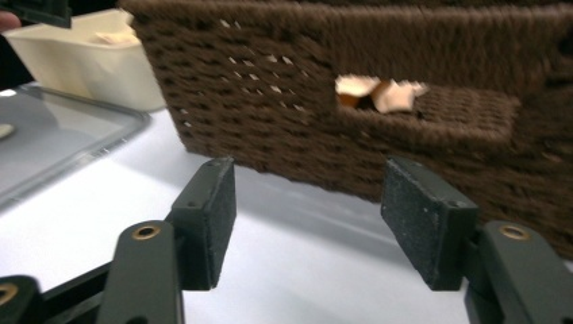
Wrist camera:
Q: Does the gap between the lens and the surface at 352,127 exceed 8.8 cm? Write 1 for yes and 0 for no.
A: 1
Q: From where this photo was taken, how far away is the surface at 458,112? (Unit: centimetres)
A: 26.3 cm.
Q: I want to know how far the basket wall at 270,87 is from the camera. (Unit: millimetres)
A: 177 mm.
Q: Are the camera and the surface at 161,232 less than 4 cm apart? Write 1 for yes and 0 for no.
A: 0
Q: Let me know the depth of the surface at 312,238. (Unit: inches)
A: 6.7 in.
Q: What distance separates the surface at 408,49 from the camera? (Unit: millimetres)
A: 119 mm.
